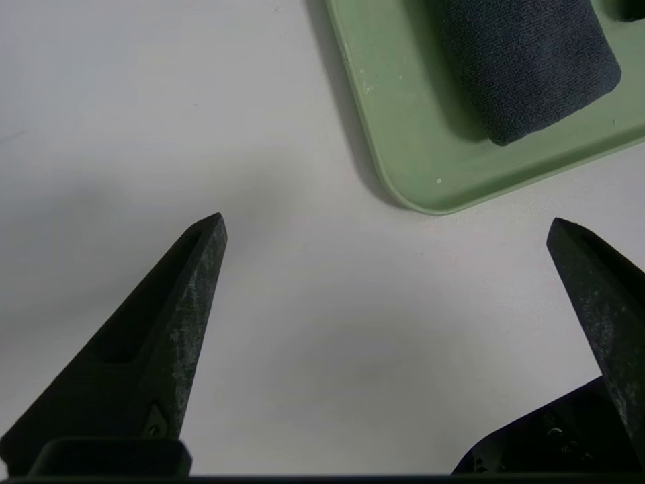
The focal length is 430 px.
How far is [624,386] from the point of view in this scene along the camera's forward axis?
0.085 metres

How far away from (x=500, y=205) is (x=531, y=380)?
11.1 centimetres

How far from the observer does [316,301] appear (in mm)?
225

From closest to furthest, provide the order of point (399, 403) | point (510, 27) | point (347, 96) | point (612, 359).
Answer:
1. point (612, 359)
2. point (510, 27)
3. point (347, 96)
4. point (399, 403)

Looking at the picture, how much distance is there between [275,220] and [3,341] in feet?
0.427

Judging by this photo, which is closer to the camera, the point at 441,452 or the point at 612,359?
the point at 612,359

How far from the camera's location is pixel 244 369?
0.221 metres

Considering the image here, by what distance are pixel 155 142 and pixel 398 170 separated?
0.385ft

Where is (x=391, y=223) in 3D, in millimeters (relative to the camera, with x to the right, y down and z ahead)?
(37, -10, 229)

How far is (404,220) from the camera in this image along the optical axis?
23.0 cm

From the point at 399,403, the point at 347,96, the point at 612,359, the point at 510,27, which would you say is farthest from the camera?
the point at 399,403

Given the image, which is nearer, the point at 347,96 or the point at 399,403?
the point at 347,96

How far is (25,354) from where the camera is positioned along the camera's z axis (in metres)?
0.201

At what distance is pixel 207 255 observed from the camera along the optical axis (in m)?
0.111

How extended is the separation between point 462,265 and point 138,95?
18.4 cm

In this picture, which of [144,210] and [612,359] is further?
[144,210]

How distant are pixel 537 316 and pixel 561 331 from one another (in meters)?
0.021

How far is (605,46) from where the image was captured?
197mm

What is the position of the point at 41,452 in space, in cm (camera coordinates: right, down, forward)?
(-3.9, 3.0, 6.3)

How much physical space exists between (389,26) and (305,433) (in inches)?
8.48

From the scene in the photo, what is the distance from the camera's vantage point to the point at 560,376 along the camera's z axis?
10.31 inches

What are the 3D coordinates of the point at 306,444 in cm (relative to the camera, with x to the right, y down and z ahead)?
(-0.8, 10.8, 23.2)

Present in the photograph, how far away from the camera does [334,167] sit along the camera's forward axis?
22.0 centimetres
